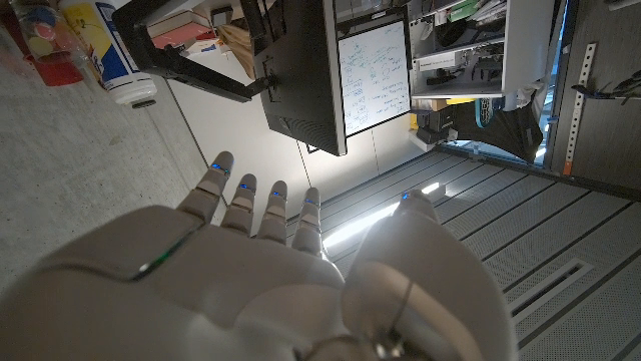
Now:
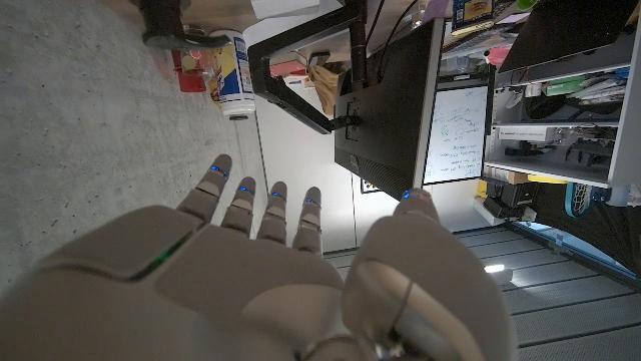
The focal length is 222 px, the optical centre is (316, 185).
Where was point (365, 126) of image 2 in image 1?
[284, 85]
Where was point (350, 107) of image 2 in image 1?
[266, 67]
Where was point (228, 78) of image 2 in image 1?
[107, 58]
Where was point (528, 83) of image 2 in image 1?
[435, 12]
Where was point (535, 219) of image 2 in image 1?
[457, 137]
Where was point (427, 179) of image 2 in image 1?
[364, 125]
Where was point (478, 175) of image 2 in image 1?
[408, 110]
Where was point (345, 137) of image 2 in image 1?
[270, 101]
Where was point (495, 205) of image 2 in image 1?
[425, 133]
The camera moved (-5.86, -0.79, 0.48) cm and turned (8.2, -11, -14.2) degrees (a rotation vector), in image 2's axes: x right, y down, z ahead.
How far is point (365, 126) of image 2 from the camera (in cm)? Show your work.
Match in image 1: (284, 85)
Lens distortion: small, but non-square pixels can throw off triangulation
Estimated depth ≈ 69.3 cm
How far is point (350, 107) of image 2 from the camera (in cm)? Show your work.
Match in image 1: (266, 67)
Lens distortion: small, but non-square pixels can throw off triangulation
Estimated depth ≈ 79.1 cm
